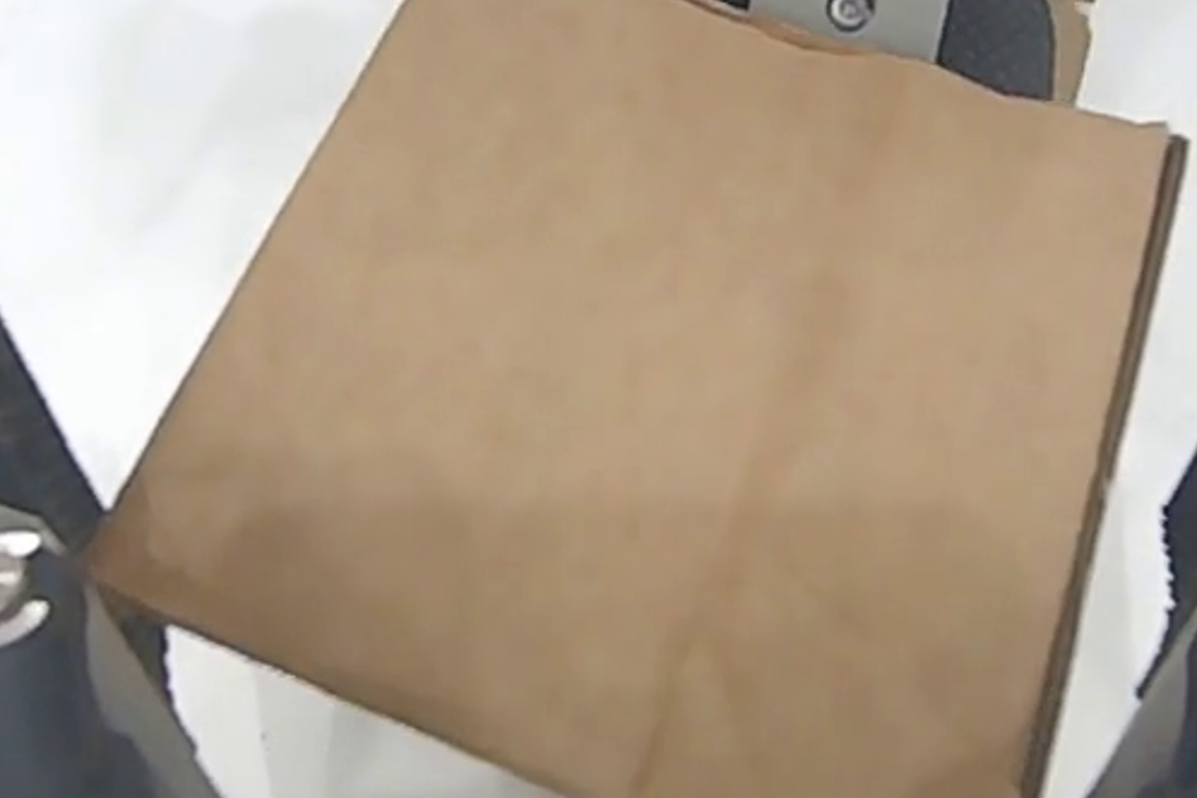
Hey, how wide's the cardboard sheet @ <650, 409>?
I'd estimate 7.9 centimeters.

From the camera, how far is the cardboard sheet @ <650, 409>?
10.2 centimeters or so.

